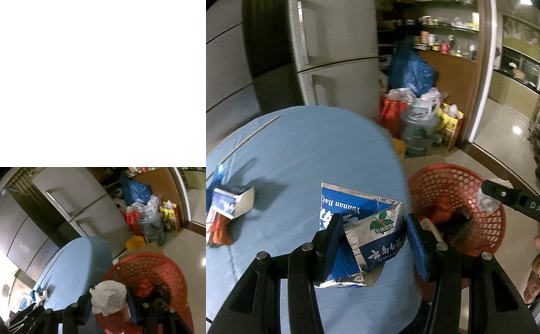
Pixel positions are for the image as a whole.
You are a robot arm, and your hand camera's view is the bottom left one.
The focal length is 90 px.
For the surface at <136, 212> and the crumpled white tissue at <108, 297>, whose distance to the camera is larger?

surface at <136, 212>

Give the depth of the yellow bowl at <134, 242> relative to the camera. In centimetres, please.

88.9

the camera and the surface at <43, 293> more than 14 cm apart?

yes

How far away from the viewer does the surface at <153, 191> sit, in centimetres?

85.8

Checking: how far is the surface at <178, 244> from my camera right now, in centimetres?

73.3

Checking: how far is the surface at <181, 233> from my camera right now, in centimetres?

78.0

